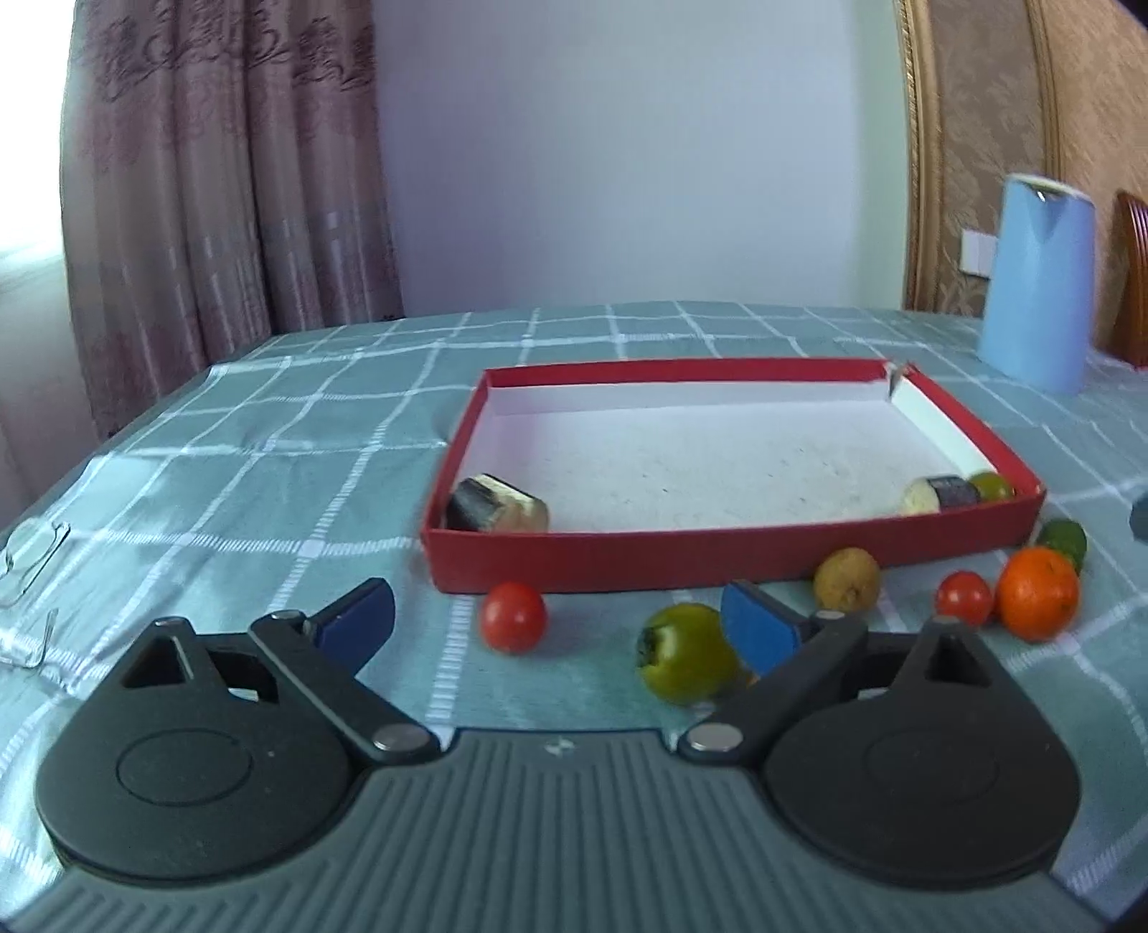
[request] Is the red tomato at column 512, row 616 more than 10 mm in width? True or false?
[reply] True.
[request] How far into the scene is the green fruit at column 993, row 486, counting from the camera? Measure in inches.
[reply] 8.1
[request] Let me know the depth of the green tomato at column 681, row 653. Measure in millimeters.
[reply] 156
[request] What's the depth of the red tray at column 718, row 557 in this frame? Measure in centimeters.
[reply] 20.2
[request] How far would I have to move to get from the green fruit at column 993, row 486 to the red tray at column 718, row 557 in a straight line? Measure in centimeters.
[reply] 15.9
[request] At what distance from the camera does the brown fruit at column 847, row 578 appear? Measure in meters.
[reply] 0.182
